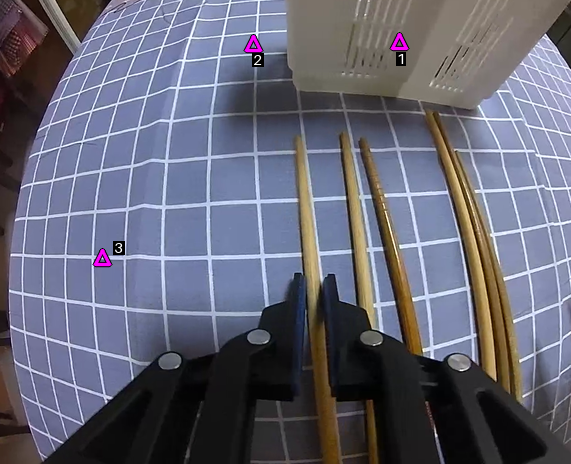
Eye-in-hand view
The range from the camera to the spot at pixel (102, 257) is 0.14 m.
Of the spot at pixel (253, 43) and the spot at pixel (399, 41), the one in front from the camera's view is the spot at pixel (399, 41).
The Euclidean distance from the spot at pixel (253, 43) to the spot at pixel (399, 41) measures 0.11 m.
